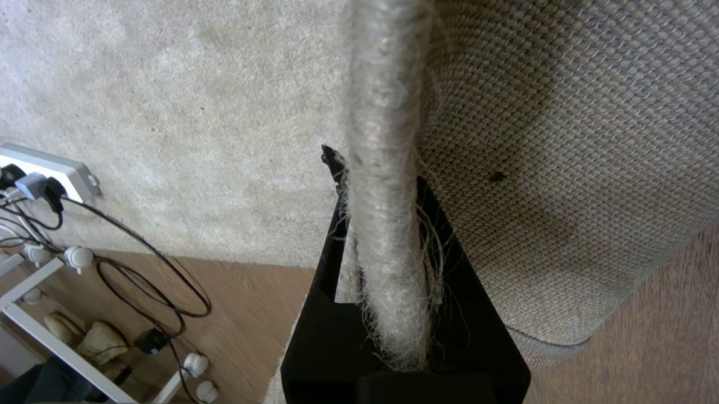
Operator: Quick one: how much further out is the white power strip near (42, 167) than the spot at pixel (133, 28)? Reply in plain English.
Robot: It's 7.3 in farther away.
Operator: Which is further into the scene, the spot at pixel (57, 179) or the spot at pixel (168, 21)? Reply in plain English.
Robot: The spot at pixel (57, 179), by depth.
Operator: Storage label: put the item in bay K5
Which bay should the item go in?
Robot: K5
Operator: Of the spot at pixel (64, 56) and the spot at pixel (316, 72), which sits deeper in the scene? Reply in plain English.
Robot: It's the spot at pixel (64, 56).
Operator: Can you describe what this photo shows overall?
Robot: A thick, frayed, fibrous post or rope runs down the middle of the view, with a black gripper behind it. Behind them are a pale rug and a coarsely woven beige surface. On the left, cables and a power strip sit near a white metal frame on a wood-look floor.
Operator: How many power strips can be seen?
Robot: One
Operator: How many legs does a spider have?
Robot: Eight
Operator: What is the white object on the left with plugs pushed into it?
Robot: A power strip
